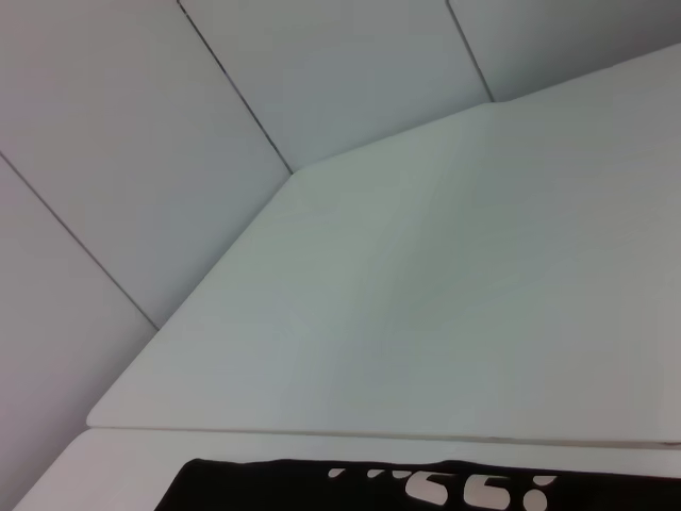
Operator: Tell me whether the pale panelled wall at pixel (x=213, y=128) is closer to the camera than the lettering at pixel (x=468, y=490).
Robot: No.
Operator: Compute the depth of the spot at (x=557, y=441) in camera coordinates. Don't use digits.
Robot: Four hundred twenty millimetres.
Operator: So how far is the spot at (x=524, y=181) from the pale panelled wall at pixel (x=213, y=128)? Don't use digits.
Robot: Five hundred eighty-three millimetres.
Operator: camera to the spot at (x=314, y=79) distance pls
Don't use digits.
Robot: One thousand forty-two millimetres.
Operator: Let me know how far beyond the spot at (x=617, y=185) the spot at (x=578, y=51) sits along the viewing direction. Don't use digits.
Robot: Two hundred thirty-six millimetres.
